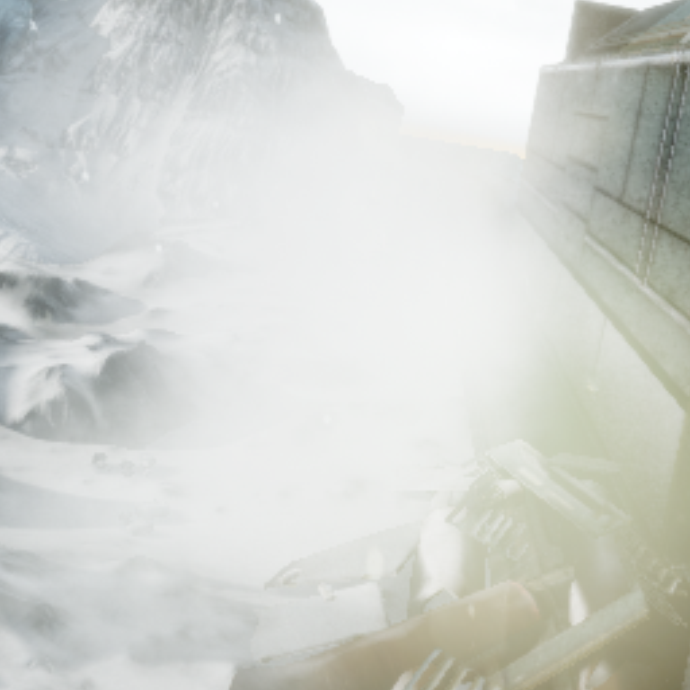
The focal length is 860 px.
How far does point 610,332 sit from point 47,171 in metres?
9.81

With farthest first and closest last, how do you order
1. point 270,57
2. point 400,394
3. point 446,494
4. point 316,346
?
point 270,57 → point 316,346 → point 400,394 → point 446,494

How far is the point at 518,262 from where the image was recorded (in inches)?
399

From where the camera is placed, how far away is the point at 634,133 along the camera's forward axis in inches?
224

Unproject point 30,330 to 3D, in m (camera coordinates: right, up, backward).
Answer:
(-2.58, 0.18, -7.86)

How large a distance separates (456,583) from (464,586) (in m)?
0.04

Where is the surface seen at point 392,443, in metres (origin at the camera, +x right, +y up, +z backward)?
(0.36, -0.66, -6.18)

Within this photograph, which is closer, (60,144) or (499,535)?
(499,535)

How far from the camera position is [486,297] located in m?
9.54

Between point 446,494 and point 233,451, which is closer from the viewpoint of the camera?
point 446,494

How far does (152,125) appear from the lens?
45.8ft

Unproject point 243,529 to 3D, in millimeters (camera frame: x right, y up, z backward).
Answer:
(-510, -972, -5061)

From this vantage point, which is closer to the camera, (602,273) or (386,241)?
(602,273)

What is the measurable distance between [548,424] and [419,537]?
1790 millimetres

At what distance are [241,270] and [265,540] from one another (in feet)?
18.3

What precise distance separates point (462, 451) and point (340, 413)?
1.02 meters

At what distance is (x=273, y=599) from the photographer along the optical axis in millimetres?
4376

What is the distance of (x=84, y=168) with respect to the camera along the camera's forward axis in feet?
43.8

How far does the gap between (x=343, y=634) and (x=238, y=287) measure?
597 centimetres

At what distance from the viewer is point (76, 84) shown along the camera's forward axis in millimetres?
14433

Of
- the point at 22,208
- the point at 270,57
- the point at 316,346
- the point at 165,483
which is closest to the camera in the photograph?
the point at 165,483

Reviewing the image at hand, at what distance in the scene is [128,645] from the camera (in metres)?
3.75

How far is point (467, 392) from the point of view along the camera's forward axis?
711 centimetres
